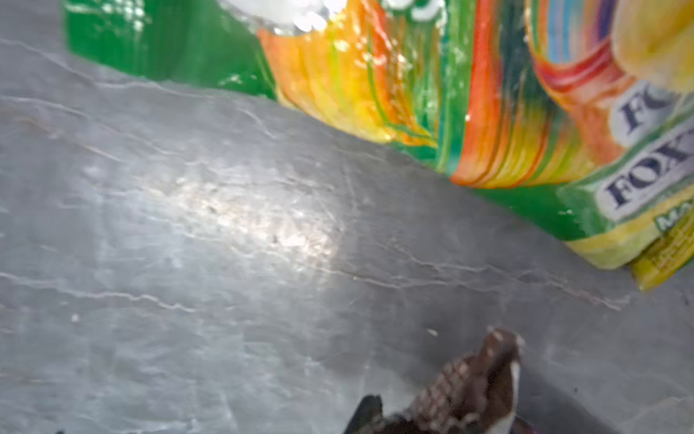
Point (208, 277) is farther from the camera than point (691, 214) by 46 millimeters.
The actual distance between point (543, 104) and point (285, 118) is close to 66 millimeters.
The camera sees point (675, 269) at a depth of 84 millimeters.
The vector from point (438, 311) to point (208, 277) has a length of 68 millimeters.
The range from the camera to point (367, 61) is 71 millimeters.
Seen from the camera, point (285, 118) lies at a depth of 105 millimeters.
